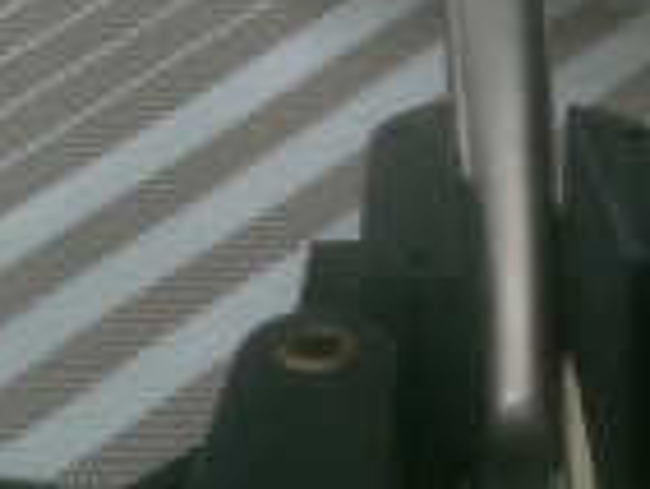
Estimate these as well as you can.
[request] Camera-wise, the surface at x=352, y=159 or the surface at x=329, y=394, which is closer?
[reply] surface at x=329, y=394
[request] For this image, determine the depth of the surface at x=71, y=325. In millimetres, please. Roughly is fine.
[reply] 217
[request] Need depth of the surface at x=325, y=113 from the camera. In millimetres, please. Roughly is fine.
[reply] 225
